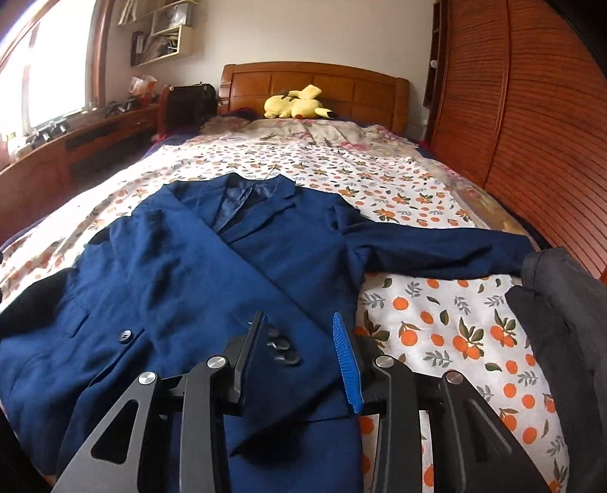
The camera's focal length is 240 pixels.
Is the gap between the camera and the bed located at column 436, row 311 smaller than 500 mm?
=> Yes
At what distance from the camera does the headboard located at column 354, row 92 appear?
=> About 1507 mm
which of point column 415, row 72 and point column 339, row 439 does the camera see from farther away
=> Point column 415, row 72
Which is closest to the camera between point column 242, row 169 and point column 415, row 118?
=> Point column 242, row 169
